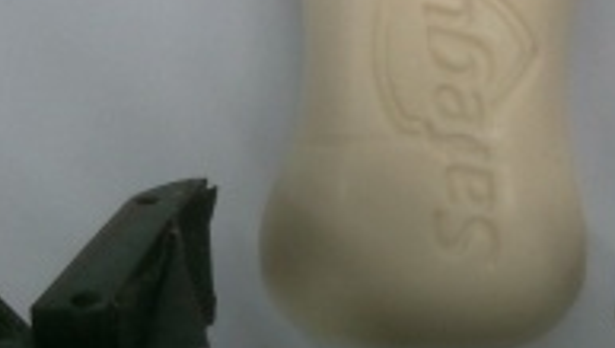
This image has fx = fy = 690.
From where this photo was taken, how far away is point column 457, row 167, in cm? 10.2
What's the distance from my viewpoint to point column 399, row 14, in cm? 10.1
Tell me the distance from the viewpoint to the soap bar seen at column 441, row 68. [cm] 10.1
